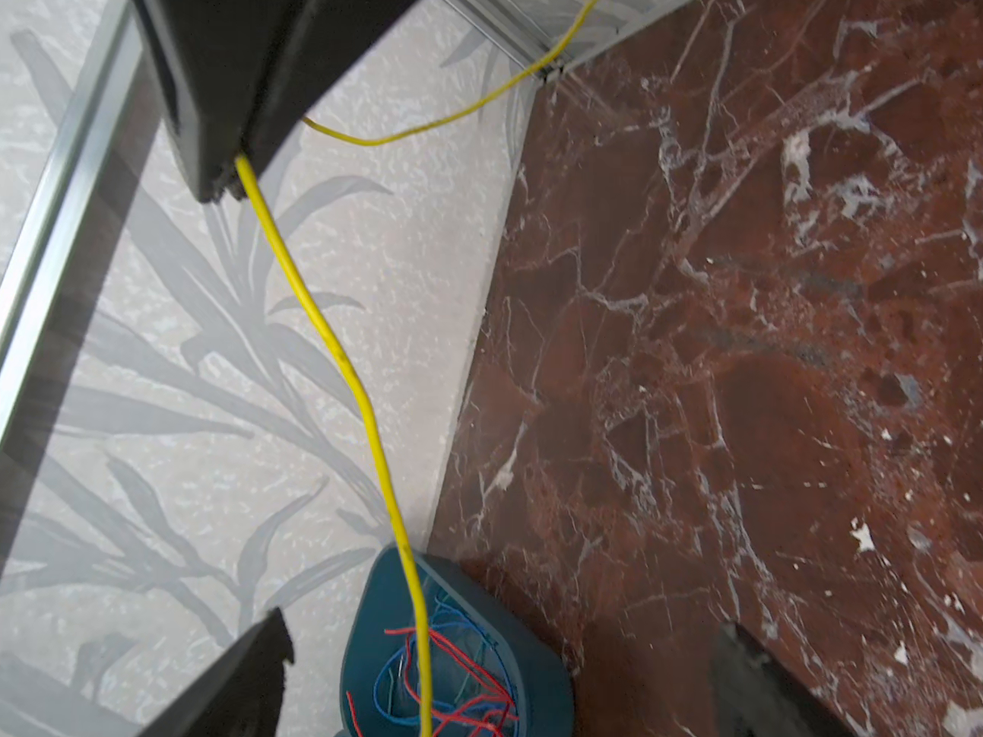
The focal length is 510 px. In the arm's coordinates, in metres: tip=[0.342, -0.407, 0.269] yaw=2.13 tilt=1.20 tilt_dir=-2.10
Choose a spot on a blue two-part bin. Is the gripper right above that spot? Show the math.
Blue two-part bin: pixel (532, 666)
Going straight down, the gripper lands at: (919, 654)
Offset right in the picture: about -0.211 m
Offset up in the picture: about -0.003 m
Picture right, in the arm's axes = (cos(yaw), sin(yaw)) = (cos(2.13), sin(2.13)) = (-0.531, 0.848)
Picture up, in the arm's axes = (-sin(yaw), cos(yaw)) = (-0.848, -0.531)
Move = offset right * picture right + offset up * picture up = -0.211 * (-0.531, 0.848) + (-0.003) * (-0.848, -0.531) = (0.115, -0.177) m
Target = tip + move = (0.342, -0.407) + (0.115, -0.177) = (0.457, -0.584) m
Length of the move = sqrt(0.115^2 + (-0.177)^2) = 0.211 m
Lined up (within 0.02 m)? 0.211 >= 0.02, so no
